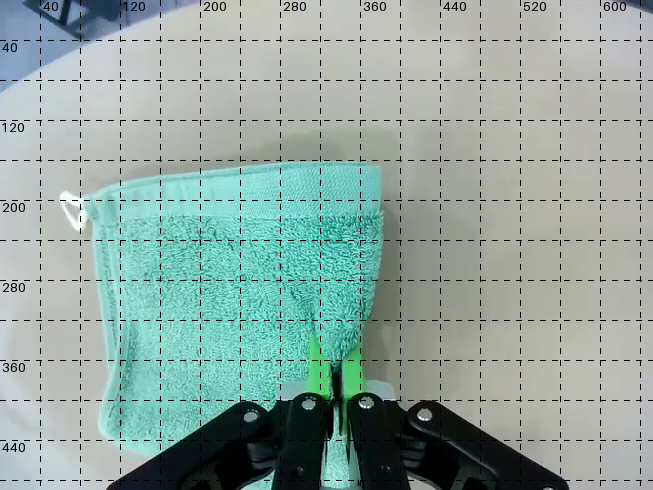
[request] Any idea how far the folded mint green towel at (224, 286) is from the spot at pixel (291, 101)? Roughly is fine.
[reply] 0.09 metres
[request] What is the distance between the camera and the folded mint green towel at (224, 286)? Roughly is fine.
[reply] 0.16 metres
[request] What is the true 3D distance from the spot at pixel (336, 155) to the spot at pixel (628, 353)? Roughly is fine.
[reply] 0.19 metres
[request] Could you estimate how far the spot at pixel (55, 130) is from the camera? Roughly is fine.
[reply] 0.21 metres
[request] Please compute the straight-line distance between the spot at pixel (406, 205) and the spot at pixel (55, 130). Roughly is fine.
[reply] 0.26 metres
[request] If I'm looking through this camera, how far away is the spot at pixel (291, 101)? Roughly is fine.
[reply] 0.17 metres
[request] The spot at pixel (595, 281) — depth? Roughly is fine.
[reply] 0.15 metres
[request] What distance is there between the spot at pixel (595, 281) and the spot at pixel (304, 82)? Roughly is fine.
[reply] 0.18 metres
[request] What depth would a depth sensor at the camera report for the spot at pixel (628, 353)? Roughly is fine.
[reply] 0.15 metres
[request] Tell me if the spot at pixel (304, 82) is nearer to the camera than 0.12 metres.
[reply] Nope
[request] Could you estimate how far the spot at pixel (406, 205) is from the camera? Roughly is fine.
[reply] 0.17 metres
